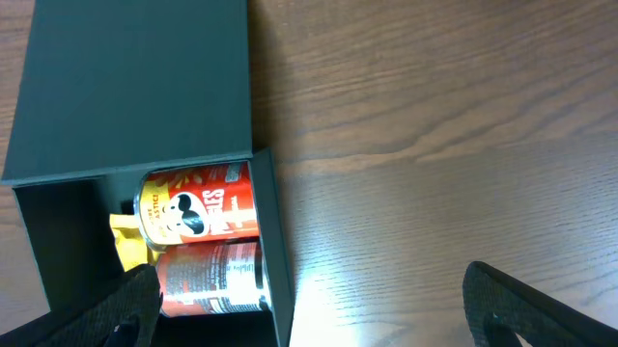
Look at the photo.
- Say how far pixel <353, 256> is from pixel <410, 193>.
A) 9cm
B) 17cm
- A) 9cm
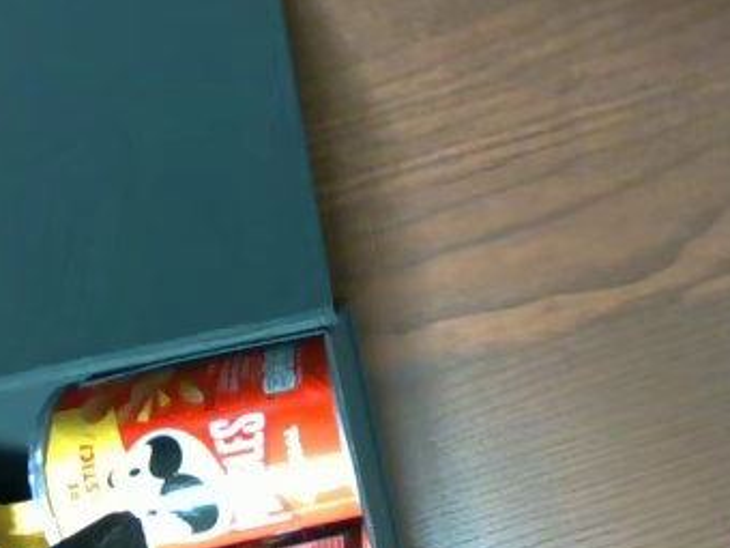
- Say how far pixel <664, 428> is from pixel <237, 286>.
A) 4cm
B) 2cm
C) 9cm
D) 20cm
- D) 20cm
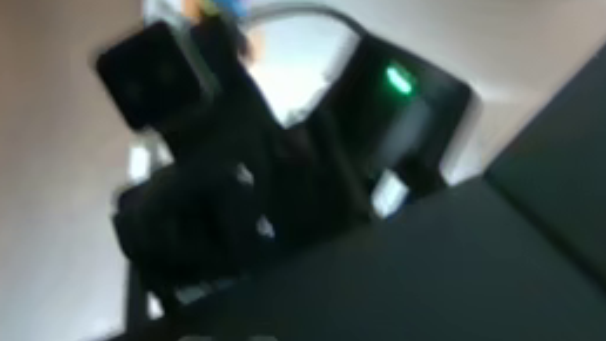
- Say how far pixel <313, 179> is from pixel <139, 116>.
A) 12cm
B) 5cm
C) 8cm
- C) 8cm
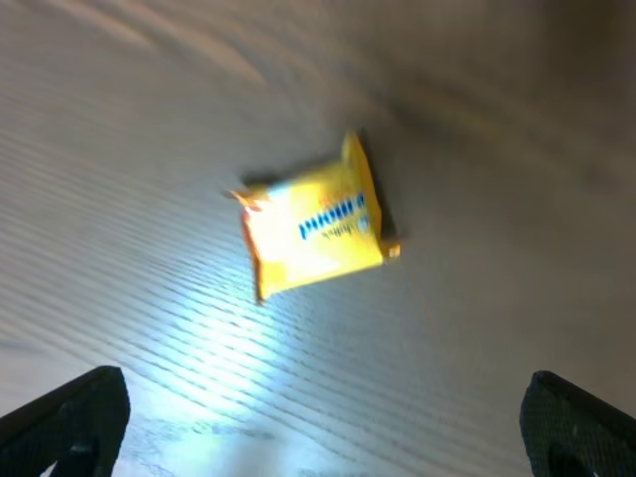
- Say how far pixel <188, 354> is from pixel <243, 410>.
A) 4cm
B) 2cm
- A) 4cm
